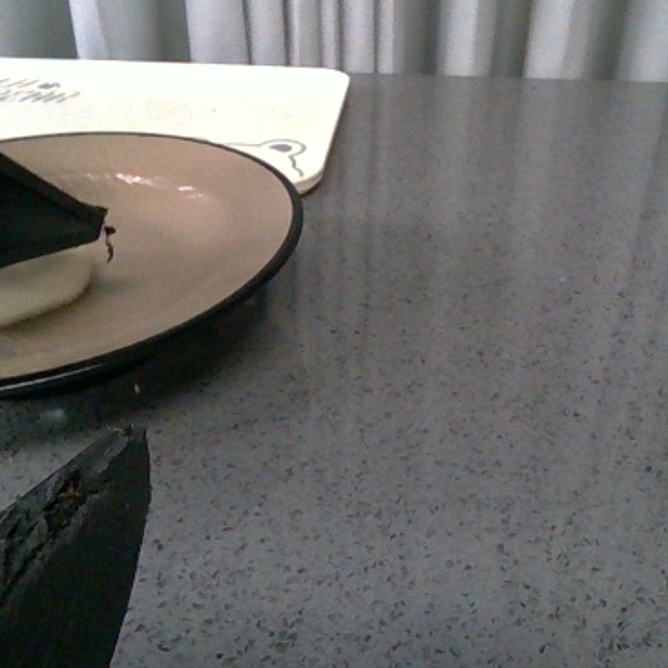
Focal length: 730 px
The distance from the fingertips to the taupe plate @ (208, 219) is 0.267 metres.
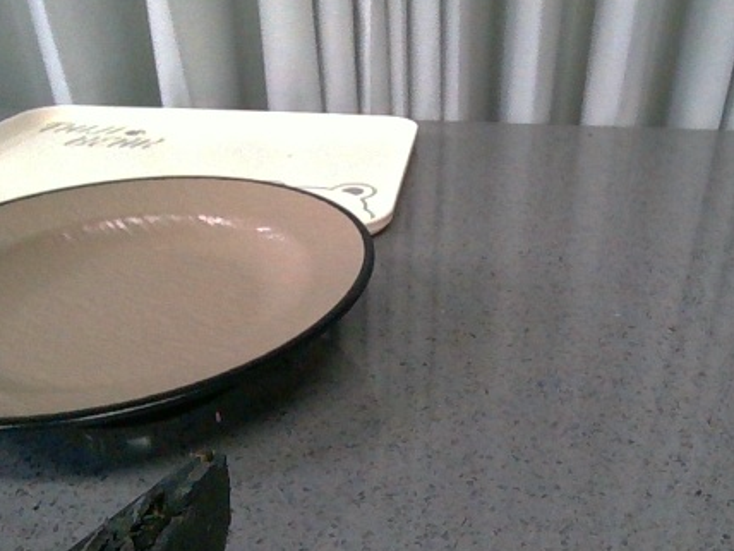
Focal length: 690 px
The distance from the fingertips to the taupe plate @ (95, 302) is 0.291 metres.
